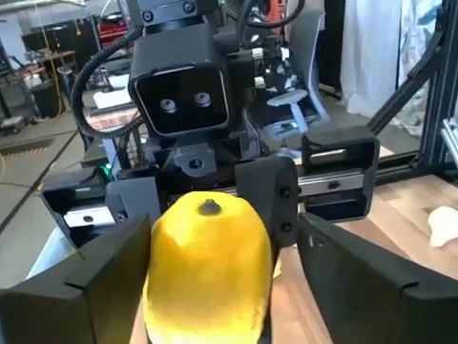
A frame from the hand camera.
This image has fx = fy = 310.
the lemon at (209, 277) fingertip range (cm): 2.1
